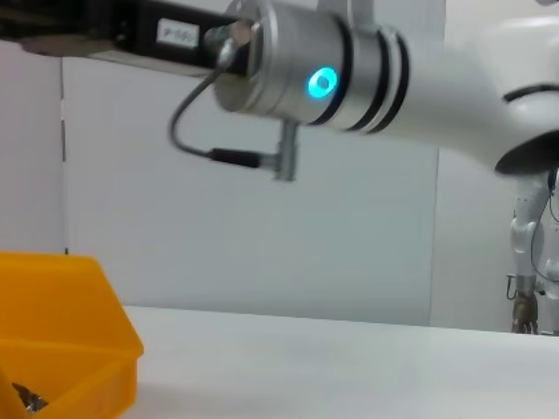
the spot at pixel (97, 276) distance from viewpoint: 20.7 in
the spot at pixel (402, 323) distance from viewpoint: 33.1 in
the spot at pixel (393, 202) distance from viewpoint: 32.6 in
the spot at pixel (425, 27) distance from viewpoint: 31.5 in
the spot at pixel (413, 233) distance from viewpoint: 32.6 in
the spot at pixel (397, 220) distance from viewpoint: 32.6 in
